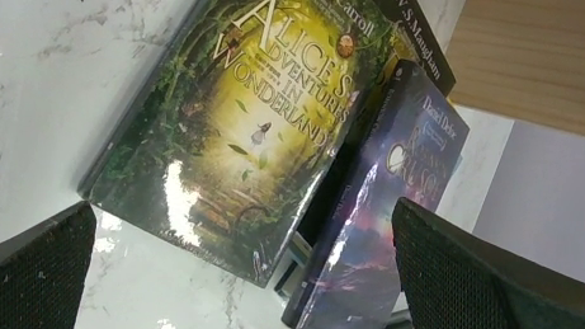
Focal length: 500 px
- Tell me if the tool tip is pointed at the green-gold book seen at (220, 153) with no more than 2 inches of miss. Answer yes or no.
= no
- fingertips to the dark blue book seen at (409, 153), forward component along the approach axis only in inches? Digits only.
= 6.5
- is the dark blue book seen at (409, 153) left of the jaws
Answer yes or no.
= no
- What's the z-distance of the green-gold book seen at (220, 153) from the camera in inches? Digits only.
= 12.1
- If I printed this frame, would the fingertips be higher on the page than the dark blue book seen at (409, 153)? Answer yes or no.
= no
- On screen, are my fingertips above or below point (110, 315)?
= above
